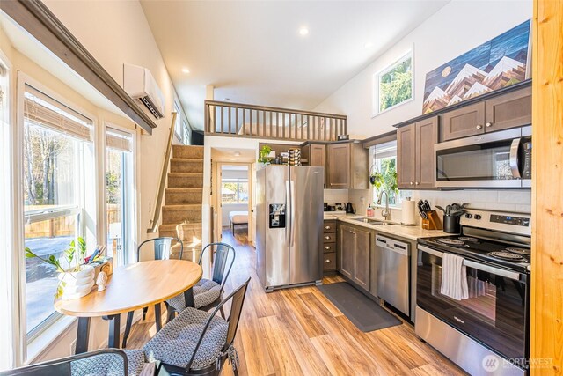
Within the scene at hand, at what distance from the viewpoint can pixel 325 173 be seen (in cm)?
415

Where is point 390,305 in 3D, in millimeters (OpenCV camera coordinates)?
(1352, 1456, 2678)

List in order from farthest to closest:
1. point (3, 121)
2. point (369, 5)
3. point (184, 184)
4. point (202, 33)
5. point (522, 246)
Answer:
point (184, 184) > point (202, 33) > point (369, 5) > point (522, 246) > point (3, 121)

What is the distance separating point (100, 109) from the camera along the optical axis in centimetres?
203

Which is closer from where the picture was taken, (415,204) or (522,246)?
(522,246)

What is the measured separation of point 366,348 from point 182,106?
23.3 ft

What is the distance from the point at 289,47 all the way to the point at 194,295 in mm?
3791

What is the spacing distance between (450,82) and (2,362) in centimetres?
434

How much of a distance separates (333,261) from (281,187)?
1.59 meters

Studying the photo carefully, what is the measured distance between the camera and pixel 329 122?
16.3ft

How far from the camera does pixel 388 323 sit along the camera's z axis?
7.79ft

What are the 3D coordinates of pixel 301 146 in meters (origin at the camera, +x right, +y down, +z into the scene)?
(0.41, -0.86, 4.50)

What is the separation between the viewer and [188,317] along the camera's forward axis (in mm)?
1583

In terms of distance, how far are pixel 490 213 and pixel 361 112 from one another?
9.41 ft

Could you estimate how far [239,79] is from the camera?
15.6ft

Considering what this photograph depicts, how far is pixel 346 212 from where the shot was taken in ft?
14.0

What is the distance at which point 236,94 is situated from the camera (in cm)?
554

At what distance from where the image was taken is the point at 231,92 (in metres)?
5.43

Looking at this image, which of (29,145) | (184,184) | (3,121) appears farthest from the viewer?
(184,184)

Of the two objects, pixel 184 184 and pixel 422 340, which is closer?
pixel 422 340

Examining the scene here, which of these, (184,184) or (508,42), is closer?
(508,42)

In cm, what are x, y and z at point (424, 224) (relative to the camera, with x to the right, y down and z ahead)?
(172, 45, 259)

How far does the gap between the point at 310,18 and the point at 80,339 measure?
12.9ft
